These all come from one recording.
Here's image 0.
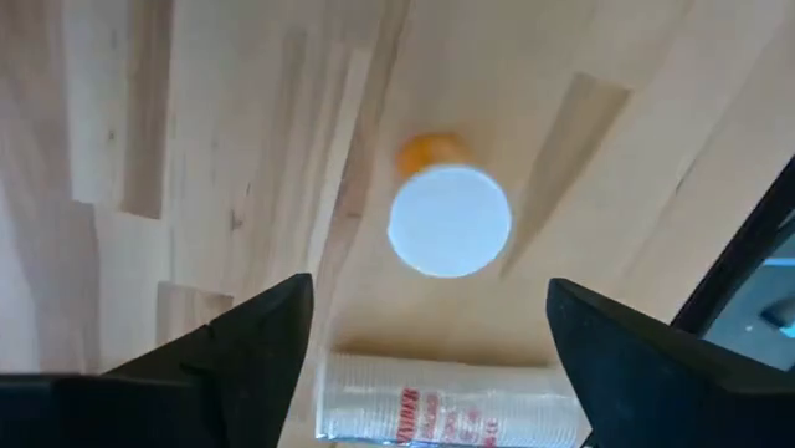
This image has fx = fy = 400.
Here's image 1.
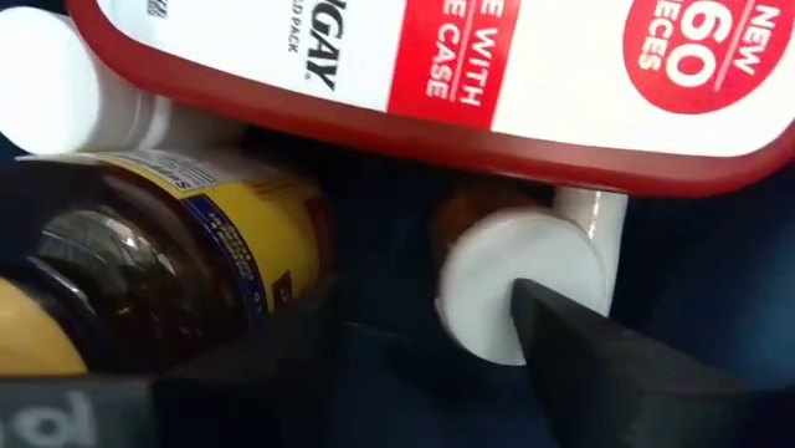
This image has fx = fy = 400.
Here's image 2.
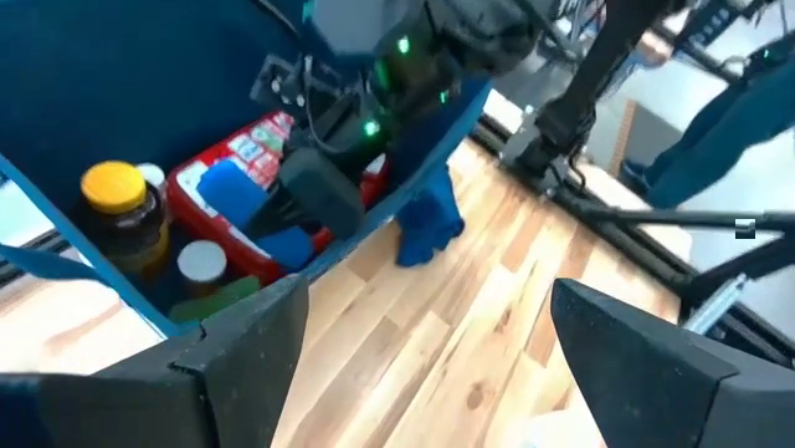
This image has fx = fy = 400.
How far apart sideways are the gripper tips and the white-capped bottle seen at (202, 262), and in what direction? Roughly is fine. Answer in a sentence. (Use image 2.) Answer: The lateral shift required before the jaws line up with the white-capped bottle seen at (202, 262) is 21 cm left.
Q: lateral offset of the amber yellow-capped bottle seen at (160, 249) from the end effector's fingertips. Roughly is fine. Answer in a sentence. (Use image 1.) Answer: Taken left-right from the claw, the amber yellow-capped bottle seen at (160, 249) is located 6 cm left.
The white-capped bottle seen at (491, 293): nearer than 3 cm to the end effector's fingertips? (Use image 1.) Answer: Yes.
